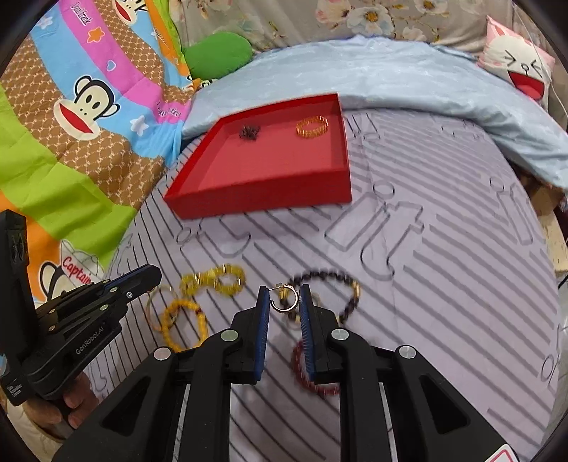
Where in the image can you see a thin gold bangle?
(152, 309)

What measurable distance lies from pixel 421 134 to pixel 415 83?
0.643ft

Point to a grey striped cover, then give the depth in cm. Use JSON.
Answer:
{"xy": [426, 284], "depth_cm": 16.1}

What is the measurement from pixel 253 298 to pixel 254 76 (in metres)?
0.72

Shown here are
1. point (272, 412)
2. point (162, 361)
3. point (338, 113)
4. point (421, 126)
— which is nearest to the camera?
point (162, 361)

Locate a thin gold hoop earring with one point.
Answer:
(283, 300)

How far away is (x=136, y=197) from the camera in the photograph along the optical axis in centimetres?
39.4

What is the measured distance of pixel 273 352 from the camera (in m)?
0.17

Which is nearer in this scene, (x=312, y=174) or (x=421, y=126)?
(x=312, y=174)

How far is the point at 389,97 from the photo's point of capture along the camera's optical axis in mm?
321

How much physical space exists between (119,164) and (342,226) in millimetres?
484

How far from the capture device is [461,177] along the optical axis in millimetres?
211

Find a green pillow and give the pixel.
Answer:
(217,52)

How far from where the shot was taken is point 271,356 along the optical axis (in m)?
0.17

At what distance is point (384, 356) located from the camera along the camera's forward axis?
6.4cm

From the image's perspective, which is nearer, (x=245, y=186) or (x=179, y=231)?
(x=245, y=186)

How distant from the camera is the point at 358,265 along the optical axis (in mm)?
193

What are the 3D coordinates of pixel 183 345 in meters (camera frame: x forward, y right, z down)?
(0.191, -0.106, 0.119)

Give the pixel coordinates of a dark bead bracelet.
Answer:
[350,288]

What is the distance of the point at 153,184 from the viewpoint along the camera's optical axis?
0.43 meters

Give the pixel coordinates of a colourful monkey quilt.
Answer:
(70, 124)

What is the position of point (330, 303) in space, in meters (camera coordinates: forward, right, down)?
(0.181, 0.040, 0.062)

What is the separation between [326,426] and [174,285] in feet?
0.73
